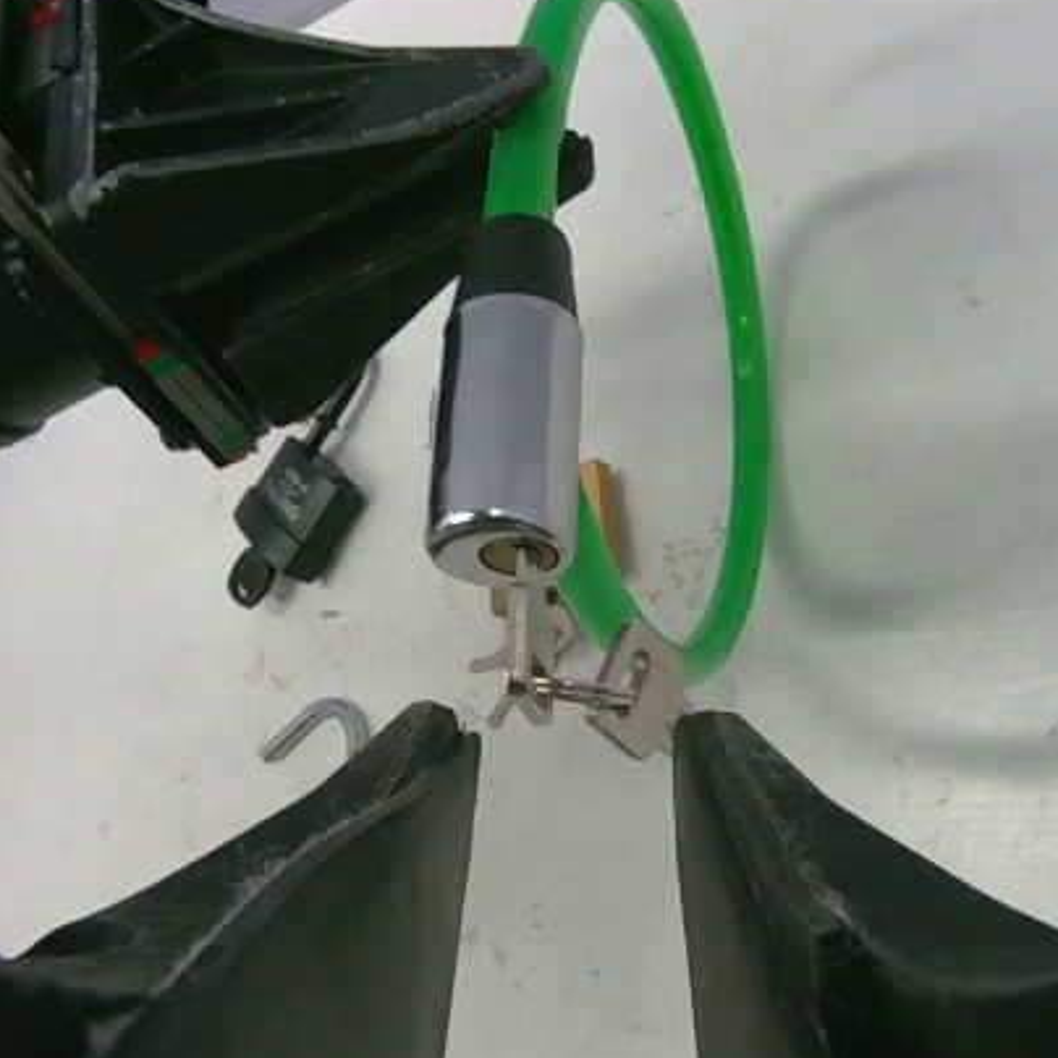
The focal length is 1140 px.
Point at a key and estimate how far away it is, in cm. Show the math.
Location: (642, 666)
Edges: (616, 742), (667, 645)
Size in the image = sqrt((667 - 616)^2 + (742 - 645)^2) = 110 px
Actual size ≈ 1.6 cm
Depth = focal length * actual size / size in the image = 1140 * 1.6 / 110 = 16.6 cm
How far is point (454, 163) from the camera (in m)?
0.201
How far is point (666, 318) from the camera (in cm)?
43.1
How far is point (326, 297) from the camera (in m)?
0.212
